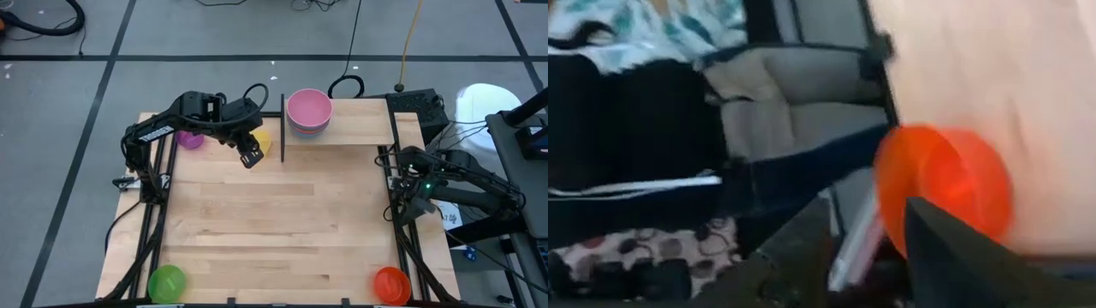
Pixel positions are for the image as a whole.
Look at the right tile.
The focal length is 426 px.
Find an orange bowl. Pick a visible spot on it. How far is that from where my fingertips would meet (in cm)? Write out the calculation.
Where the fingertips would meet: at (864, 214), depth: about 10.9 cm
Orange bowl: at (943, 188), depth: about 35.6 cm
Ahead = object depth - fingertip depth = 35.6 - 10.9 = 24.7 cm
Right of the fingertips: about 9.0 cm
Down from the fingertips: about 2.0 cm
Total distance = sqrt(ahead^2 + right^2 + down^2) = sqrt(24.7^2 + 9.0^2 + 2.0^2) = 26.4 cm
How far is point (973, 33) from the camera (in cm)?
33.1
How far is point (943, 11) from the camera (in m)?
0.355
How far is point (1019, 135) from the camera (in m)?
0.307
